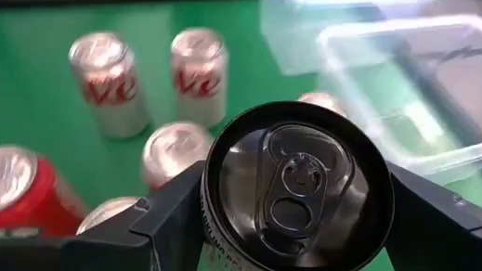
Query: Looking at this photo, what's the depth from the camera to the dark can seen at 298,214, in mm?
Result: 82
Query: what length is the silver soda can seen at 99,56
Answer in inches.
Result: 5.0
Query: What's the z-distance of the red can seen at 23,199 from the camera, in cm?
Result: 21.4
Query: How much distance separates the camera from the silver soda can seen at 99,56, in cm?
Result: 30.4
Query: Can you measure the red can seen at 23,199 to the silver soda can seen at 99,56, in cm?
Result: 15.3
